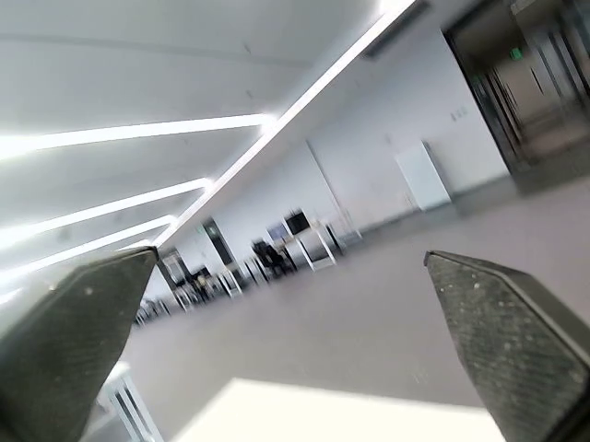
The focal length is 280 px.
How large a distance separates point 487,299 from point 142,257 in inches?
3.75

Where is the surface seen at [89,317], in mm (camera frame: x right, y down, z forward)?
(-46, 18, 63)

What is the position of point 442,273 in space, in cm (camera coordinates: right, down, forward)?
(4.6, 1.1, 8.6)

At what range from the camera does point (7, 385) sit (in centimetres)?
4.5

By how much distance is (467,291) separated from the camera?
74 millimetres

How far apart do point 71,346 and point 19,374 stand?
0.035ft

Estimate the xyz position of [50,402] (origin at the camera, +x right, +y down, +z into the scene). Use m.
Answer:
(-0.046, 0.031, 0.052)

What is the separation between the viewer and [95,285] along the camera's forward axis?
0.066 m

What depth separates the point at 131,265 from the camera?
3.18 inches

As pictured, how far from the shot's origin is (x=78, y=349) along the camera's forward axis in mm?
59

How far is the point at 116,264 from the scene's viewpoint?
0.245ft

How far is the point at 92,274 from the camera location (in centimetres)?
6.5

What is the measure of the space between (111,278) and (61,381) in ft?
0.082

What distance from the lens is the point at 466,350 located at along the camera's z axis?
0.245ft

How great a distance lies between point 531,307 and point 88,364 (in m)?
0.095

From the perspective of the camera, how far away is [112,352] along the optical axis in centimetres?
7.1
